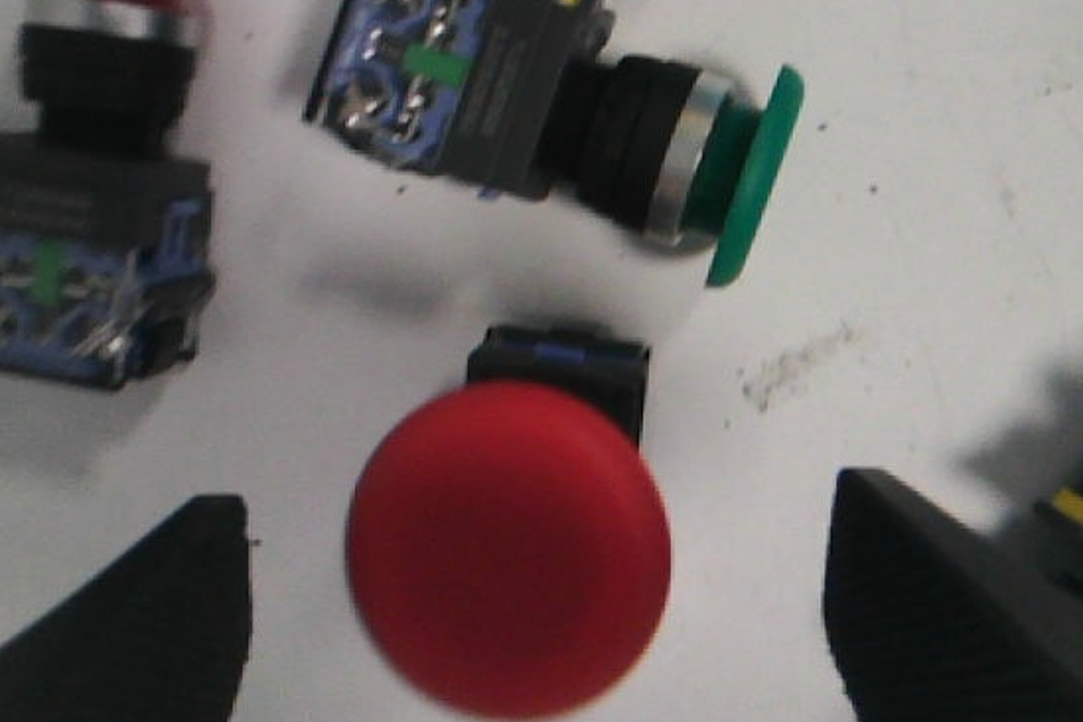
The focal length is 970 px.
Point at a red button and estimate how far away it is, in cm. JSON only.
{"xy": [509, 543], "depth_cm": 11.1}
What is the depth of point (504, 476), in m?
0.11
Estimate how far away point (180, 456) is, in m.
0.19
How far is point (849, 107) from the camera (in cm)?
17.8
